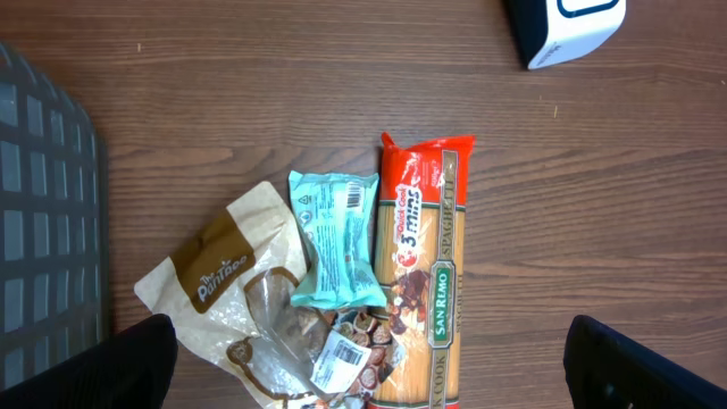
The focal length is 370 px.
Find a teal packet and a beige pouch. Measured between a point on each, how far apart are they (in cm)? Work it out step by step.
Teal packet: pixel (332, 198), depth ≈ 33.7 cm
Beige pouch: pixel (220, 285), depth ≈ 30.9 cm
Gap in the image plane ≈ 11.8 cm
Depth gap = 33.7 − 30.9 = 2.8 cm
Straight-line distance = √(gap in the image plane² + depth gap²) = √(11.8² + 2.8²) = 12.1 cm
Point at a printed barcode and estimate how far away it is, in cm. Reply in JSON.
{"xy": [347, 353], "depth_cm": 30.9}
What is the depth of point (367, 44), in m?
0.380
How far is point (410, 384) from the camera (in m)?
0.330
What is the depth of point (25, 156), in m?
0.209
